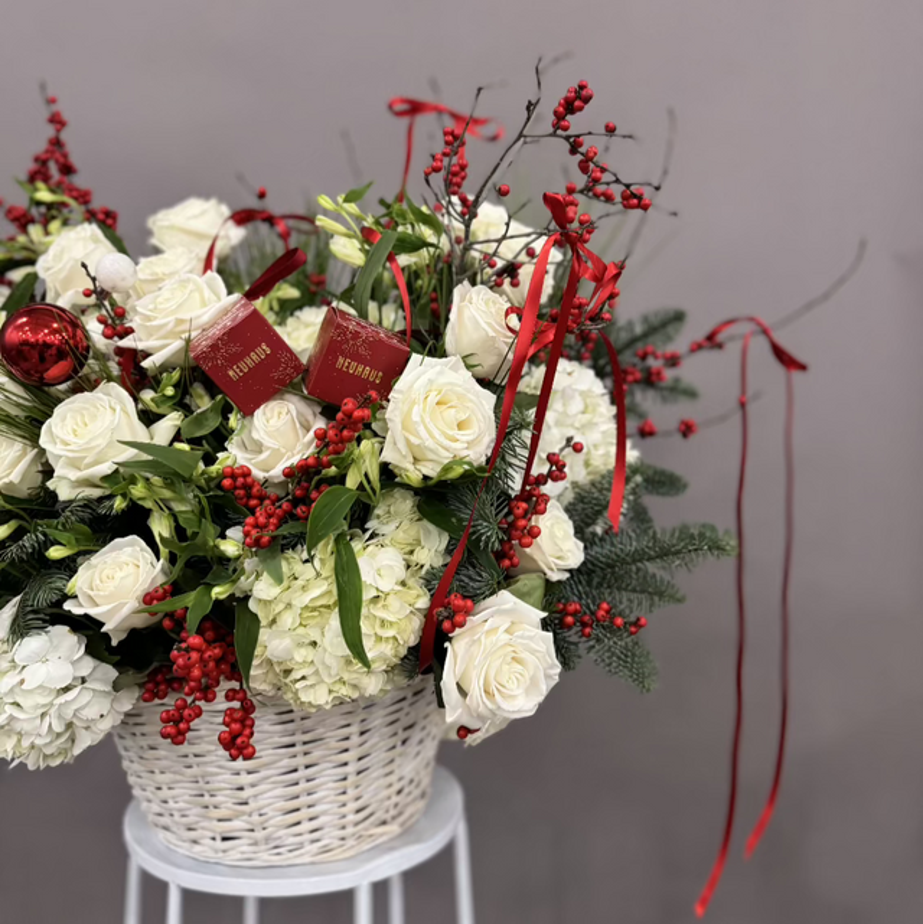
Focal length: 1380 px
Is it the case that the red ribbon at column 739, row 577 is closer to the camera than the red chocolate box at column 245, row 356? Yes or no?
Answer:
no
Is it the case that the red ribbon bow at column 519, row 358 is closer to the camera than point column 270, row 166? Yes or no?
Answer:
yes
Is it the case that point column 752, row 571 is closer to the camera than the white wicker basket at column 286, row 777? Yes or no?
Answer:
no
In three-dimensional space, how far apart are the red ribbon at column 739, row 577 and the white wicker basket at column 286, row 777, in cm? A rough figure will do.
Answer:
46 centimetres
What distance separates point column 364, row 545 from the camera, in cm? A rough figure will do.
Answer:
103 centimetres
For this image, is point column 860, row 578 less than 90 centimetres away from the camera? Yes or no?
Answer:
no
